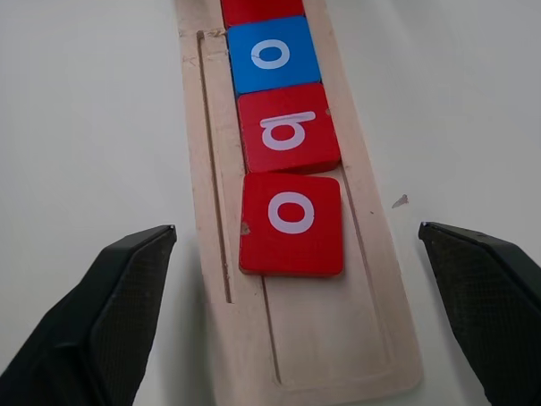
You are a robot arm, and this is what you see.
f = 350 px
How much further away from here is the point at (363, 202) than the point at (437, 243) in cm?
2.6 centimeters.
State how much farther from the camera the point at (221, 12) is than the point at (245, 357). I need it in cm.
3.6 centimeters.
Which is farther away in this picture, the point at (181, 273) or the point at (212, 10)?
The point at (212, 10).
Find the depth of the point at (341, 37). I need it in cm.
14.3 centimeters.
